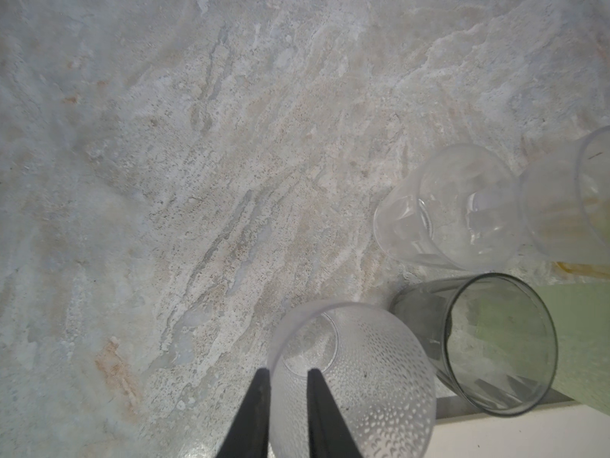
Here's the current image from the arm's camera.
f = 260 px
**Question:** How far is the surface at 221,247 from where the picture was taken, in cm? A rough figure will do. Tell me briefly.
**Answer:** Looks like 21 cm.

**Question:** Camera distance of the surface at 169,141, in cm? A rough figure will do. Tell me briefly.
**Answer:** Depth: 21 cm.

**Question:** which one closer to camera, the surface at 363,228 or the surface at 464,78? Answer in a sentence.
**Answer:** It looks like the surface at 363,228 is nearer.

**Question:** Which sits in front relative to the camera, the surface at 549,24 or the surface at 420,324? Tell me briefly.
**Answer:** The surface at 420,324, I think.

**Question:** depth of the surface at 287,79
I need it in cm. A rough figure will do. Answer in a sentence.
**Answer:** That's 24 cm.

**Question:** From the surface at 420,324, how far is the surface at 464,78, in cm? A rough figure will do. Tell me briefly.
**Answer:** Just about 25 cm.

